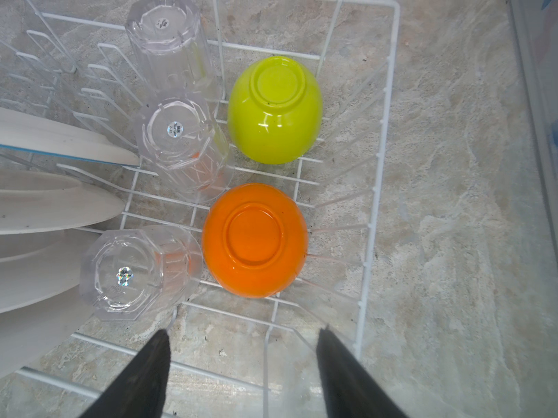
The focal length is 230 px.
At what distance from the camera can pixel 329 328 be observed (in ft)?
0.91

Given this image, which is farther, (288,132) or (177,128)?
(288,132)

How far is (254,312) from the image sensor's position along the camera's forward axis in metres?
0.27

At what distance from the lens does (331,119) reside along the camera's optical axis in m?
0.32

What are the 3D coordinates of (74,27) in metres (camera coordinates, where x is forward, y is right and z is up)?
(0.310, -0.307, 0.258)

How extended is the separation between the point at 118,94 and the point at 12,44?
0.20 meters

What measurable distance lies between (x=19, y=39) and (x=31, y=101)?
4.17 inches

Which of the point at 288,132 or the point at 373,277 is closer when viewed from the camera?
the point at 288,132

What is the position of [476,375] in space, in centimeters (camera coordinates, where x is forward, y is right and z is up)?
(28.4, 20.5, -16.5)

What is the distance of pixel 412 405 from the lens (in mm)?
273

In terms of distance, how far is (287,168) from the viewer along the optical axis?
0.994 ft

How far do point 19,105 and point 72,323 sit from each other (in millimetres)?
324

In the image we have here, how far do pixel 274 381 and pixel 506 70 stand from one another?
45.7 centimetres

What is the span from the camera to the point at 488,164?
32.5 centimetres

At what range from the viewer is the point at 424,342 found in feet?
0.93

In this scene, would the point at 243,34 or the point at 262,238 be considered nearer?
the point at 262,238

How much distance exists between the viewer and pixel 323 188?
0.993 feet
